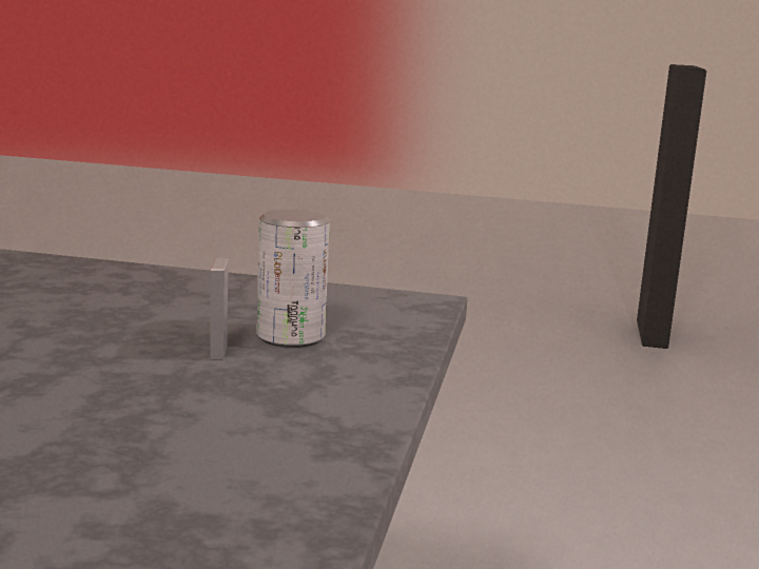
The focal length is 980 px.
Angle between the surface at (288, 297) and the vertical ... 0°
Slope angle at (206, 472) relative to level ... 0°
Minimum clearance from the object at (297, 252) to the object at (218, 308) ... 33 mm
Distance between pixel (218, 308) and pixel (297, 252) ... 89 mm
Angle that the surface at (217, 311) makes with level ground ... 90°
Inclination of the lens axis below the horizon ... 15°
